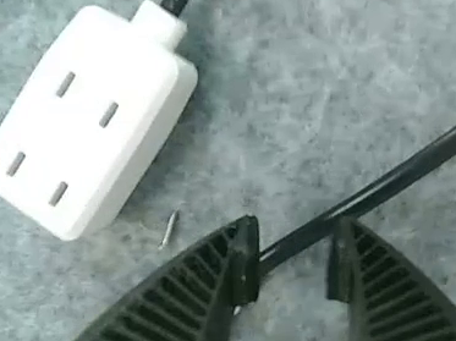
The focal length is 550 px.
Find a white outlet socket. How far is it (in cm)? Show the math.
Location: (87, 136)
Opposite edges: (28, 215), (161, 10)
Apparent span = sqrt((161 - 28)**2 + (215 - 10)**2) = 244 px
Actual span ~ 5.6 cm
Depth = focal length * actual span / apparent span = 550 * 5.6 / 244 = 12.6 cm
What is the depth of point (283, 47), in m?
0.137
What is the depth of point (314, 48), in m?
0.136
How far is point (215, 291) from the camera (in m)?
0.106
